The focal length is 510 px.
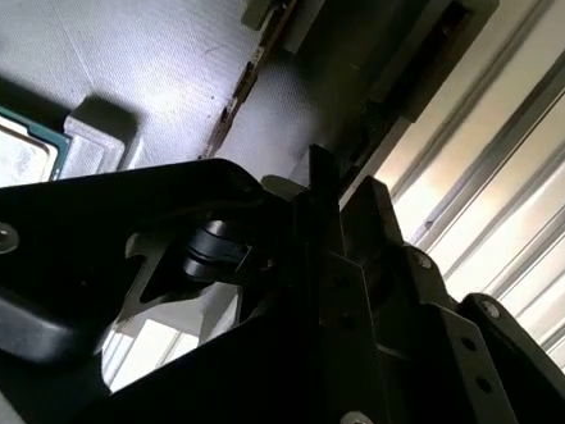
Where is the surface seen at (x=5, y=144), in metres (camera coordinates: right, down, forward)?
(-0.079, -0.020, 0.149)

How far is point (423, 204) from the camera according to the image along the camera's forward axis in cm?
17.5

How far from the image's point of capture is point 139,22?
0.141 m

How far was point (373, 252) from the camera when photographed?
120 mm

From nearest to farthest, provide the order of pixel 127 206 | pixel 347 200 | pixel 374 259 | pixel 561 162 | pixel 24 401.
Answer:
pixel 24 401
pixel 127 206
pixel 374 259
pixel 347 200
pixel 561 162

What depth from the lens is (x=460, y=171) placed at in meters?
0.167

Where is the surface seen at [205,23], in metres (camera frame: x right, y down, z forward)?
(-0.021, -0.052, 0.141)

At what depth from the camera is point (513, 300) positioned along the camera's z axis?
19.6 cm

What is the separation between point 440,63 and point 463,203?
6.6 cm

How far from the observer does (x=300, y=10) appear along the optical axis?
125 mm

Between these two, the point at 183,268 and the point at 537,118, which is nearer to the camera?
the point at 183,268

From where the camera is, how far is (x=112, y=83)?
151 mm

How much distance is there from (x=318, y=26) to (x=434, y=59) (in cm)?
3.7

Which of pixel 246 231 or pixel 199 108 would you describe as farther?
pixel 199 108

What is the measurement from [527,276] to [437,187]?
2.23 inches

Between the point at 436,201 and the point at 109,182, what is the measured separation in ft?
0.382

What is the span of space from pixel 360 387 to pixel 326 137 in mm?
102

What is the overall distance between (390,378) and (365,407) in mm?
19

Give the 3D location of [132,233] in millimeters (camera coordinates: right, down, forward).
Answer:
(-25, 4, 87)

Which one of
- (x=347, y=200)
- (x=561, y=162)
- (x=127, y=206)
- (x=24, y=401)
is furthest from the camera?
(x=561, y=162)

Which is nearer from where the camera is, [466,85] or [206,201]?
[206,201]

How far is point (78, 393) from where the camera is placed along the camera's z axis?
7.0cm

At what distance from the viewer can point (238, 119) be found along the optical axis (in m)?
0.156
